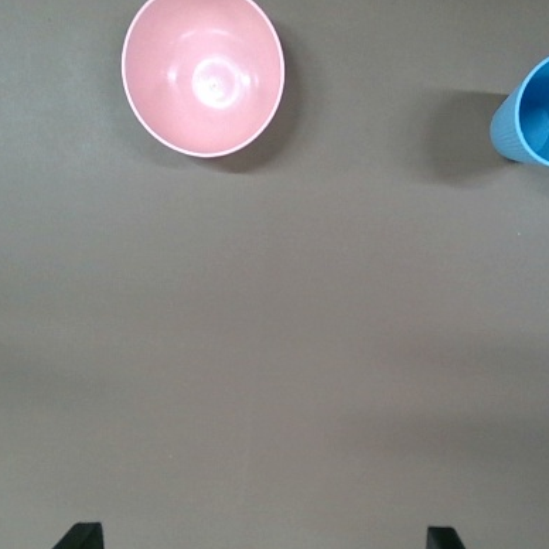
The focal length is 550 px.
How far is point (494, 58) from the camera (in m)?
0.49
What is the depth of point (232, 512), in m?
0.60
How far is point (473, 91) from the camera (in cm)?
49.6
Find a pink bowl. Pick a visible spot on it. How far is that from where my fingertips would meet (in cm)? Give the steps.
Where the fingertips would meet: at (270, 538), depth: about 16.4 cm
Pink bowl: at (204, 57), depth: about 48.3 cm
Forward = object depth - fingertip depth = 48.3 - 16.4 = 31.9 cm
Right of the fingertips: about -8.0 cm
Down from the fingertips: about -31.0 cm
Total distance = sqrt(forward^2 + right^2 + down^2) = sqrt(31.9^2 + (-8.0)^2 + (-31.0)^2) = 45.2 cm
